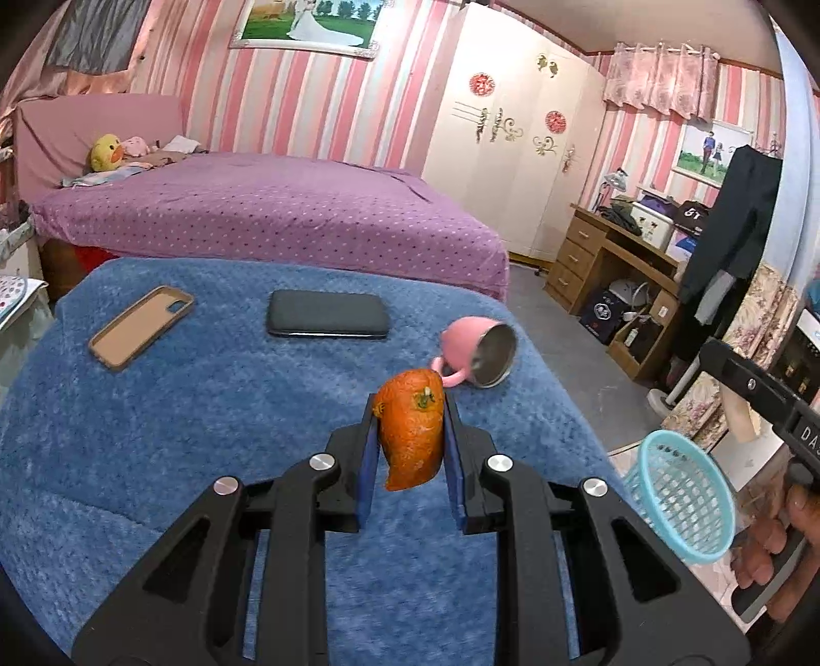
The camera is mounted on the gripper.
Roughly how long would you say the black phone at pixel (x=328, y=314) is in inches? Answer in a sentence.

Judging from the image, the black phone at pixel (x=328, y=314) is about 6.1 inches long.

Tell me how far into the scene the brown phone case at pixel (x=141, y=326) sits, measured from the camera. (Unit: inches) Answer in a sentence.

Measured from the camera, the brown phone case at pixel (x=141, y=326) is 10.8 inches away.

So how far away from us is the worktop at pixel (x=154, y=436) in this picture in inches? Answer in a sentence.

The range from the camera to the worktop at pixel (x=154, y=436) is 7.5 inches.

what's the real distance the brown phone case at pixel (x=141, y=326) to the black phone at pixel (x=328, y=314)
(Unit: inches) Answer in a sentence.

The brown phone case at pixel (x=141, y=326) and the black phone at pixel (x=328, y=314) sit about 9.6 inches from each other.

